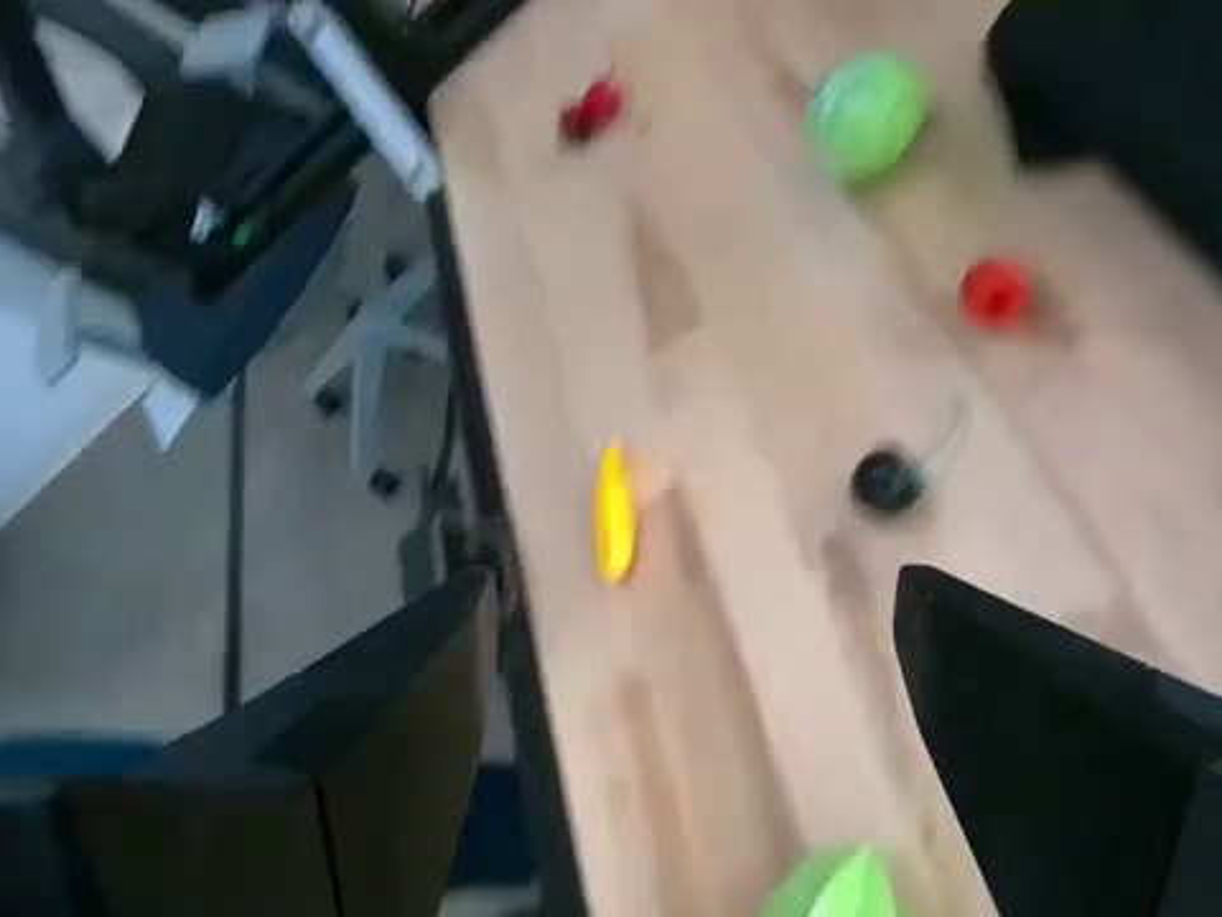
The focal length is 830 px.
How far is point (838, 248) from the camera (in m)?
0.362
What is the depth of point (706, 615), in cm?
33.5
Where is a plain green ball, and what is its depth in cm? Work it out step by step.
Position in the image: (869, 103)
Endpoints: (829, 77), (904, 152)
Size in the image = √((904 − 829)² + (152 − 77)²) = 106 px
Physical size ≈ 4.4 cm
Distance = focal length × physical size / size in the image = 830 × 4.4 / 106 = 34.5 cm
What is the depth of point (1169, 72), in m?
0.279
